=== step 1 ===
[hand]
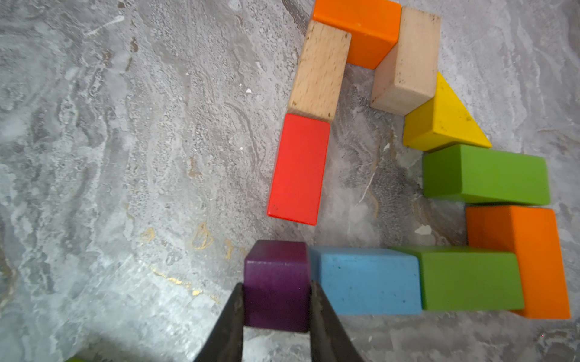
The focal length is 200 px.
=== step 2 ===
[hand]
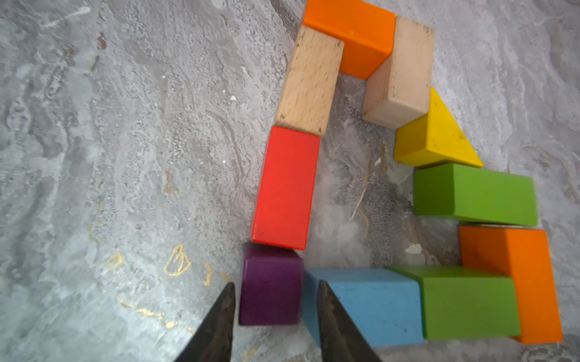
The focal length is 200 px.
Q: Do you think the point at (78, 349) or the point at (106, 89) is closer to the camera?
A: The point at (78, 349).
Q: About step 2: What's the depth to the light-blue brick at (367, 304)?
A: Around 4.1 inches.
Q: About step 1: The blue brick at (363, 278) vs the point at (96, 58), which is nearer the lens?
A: The blue brick at (363, 278).
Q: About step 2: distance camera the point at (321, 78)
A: Around 4.6 inches.
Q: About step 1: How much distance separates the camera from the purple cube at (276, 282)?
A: Around 3.4 inches.
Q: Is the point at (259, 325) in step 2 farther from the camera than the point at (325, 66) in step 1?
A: Nope.
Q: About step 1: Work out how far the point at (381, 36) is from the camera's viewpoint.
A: Around 5.3 inches.
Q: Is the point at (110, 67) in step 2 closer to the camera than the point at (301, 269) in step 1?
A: Nope.
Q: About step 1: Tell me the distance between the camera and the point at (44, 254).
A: Around 4.8 inches.
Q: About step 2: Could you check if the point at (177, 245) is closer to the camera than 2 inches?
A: Nope.
